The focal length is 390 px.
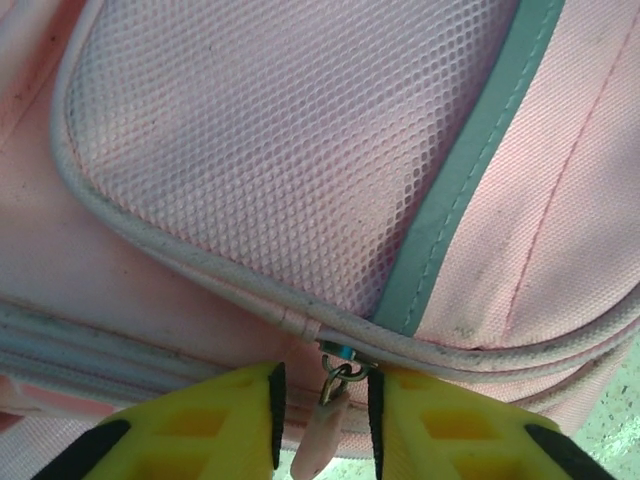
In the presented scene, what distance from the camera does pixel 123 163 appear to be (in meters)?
0.078

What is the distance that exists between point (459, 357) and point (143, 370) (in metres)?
0.067

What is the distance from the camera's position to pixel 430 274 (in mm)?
86

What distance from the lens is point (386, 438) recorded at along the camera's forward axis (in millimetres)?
73

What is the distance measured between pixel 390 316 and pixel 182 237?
0.046 metres

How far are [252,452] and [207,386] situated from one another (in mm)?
17

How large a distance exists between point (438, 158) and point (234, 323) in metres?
0.059

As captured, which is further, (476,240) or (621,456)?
(621,456)

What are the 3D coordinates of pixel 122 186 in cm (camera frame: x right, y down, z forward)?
(-4.0, -1.1, 7.8)

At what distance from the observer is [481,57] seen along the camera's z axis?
0.087m

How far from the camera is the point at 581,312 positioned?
0.093 meters

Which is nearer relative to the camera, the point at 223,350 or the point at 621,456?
the point at 223,350

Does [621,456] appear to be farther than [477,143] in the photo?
Yes

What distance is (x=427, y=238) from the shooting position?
3.35 inches

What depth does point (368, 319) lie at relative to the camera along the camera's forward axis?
0.085 m

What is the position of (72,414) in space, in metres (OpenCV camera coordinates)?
(-0.057, 0.041, 0.089)

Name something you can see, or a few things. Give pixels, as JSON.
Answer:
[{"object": "mesh pocket", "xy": [290, 150]}]

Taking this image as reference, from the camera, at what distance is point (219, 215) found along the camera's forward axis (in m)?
0.077
